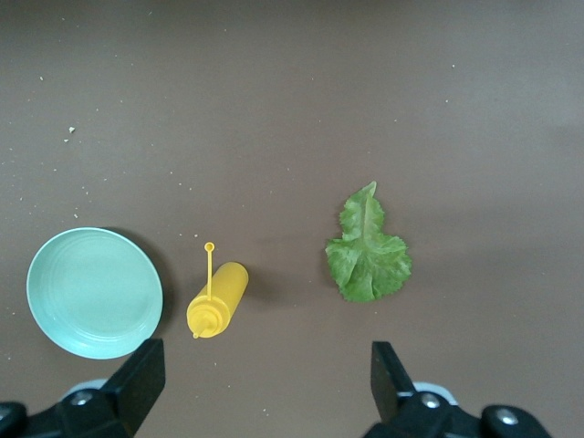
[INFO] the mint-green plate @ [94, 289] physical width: 19.5 cm
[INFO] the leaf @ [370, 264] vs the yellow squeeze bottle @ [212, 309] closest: the yellow squeeze bottle
